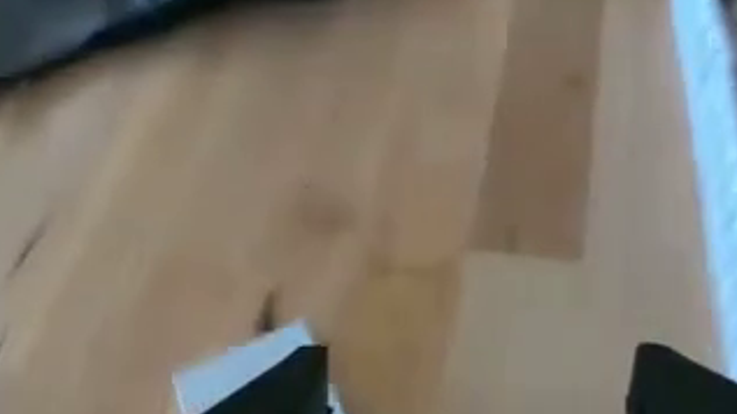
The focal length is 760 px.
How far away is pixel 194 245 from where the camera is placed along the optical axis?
1.052 feet

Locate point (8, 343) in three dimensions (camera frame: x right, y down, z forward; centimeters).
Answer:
(-14.3, 5.4, 30.6)

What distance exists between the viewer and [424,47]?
14.73 inches

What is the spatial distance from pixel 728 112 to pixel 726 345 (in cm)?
8.6

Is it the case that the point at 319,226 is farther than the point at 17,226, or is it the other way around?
the point at 17,226

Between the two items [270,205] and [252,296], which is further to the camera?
[270,205]

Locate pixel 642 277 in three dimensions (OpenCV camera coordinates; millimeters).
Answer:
(101, 26, 270)

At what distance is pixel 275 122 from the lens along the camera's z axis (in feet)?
1.181

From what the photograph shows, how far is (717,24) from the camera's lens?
0.293 metres

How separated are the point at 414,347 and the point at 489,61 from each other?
154mm

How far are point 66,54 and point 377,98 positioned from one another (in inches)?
7.00

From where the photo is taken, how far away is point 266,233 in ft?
1.043

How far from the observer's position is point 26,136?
38.6 cm

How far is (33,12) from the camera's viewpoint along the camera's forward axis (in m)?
0.420

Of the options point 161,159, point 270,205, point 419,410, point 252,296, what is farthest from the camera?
point 161,159

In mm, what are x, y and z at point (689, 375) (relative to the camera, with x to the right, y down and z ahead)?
(40, 21, 89)

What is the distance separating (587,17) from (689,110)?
0.254ft

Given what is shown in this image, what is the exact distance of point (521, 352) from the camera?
26.0 cm

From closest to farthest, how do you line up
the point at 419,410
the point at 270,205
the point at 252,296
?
the point at 419,410
the point at 252,296
the point at 270,205

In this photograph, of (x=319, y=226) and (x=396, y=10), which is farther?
(x=396, y=10)

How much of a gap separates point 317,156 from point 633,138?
0.450 feet

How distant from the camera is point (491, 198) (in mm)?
307
